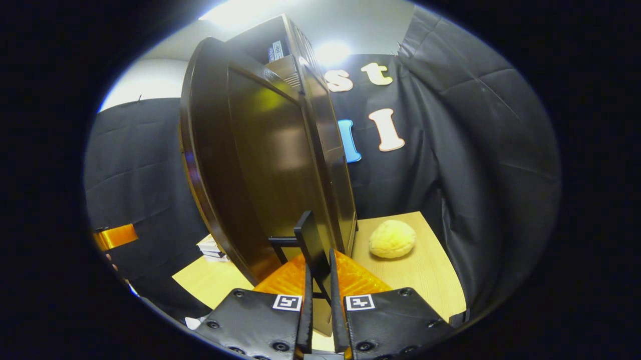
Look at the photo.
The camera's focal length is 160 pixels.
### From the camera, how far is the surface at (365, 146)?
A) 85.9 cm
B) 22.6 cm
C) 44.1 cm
A)

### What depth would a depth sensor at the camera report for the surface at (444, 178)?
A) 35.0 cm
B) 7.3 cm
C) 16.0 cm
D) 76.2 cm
D)

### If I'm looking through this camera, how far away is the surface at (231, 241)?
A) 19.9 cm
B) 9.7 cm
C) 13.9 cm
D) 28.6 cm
B)

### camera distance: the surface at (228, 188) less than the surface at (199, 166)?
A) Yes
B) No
B)

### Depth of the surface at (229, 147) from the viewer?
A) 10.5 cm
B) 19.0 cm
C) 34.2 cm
A)

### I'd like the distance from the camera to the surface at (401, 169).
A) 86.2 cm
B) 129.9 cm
A)

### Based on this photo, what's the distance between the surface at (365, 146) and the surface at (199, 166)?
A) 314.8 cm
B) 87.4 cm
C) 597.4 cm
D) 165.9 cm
B)

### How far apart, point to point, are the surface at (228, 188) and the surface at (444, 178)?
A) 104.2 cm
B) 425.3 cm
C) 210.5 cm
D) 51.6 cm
A)

